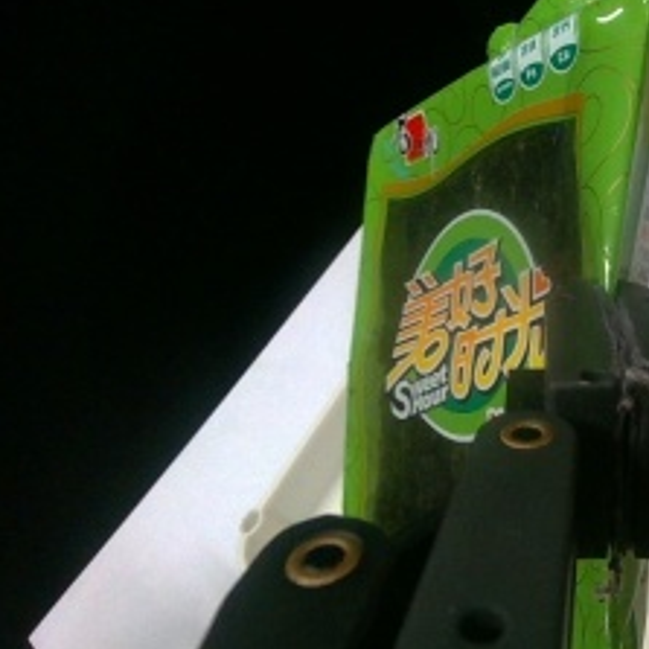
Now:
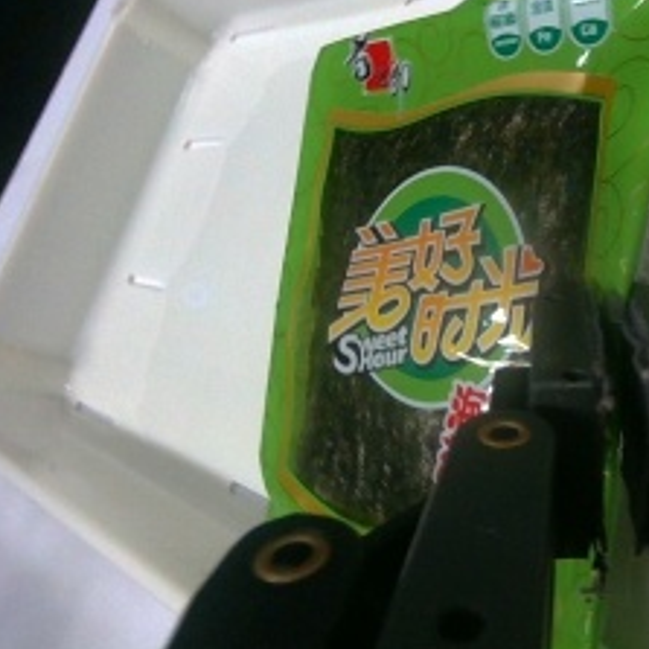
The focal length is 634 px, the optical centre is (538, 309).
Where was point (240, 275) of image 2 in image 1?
hidden
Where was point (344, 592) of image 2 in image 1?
on the gripper
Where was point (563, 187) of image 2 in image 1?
moved
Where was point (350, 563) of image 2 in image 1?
on the gripper
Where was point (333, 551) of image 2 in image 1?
on the gripper
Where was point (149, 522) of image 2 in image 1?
out of view
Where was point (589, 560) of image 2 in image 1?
on the gripper
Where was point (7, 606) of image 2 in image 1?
out of view
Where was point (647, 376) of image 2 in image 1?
on the gripper
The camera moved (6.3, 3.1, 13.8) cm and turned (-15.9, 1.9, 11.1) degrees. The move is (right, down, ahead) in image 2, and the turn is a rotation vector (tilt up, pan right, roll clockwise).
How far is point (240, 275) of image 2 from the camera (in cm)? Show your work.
In image 1: hidden, so can't triangulate
Estimated depth ≈ 22.8 cm
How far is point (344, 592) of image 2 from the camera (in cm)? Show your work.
In image 1: it moves with the camera, so can't triangulate
Estimated depth ≈ 5.3 cm
